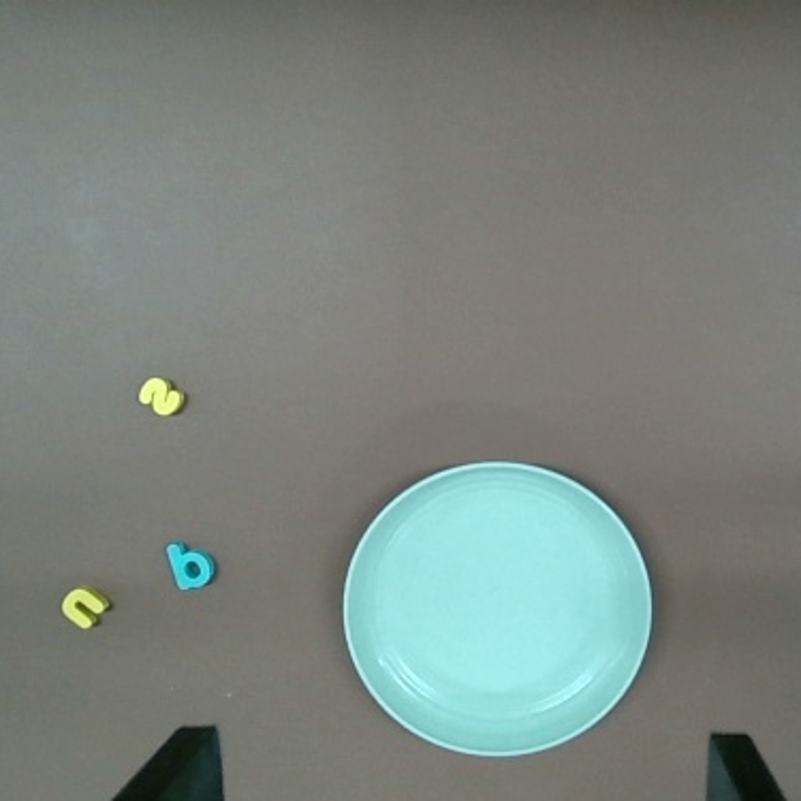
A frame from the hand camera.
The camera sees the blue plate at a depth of 0.55 metres.
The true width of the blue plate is 0.20 metres.
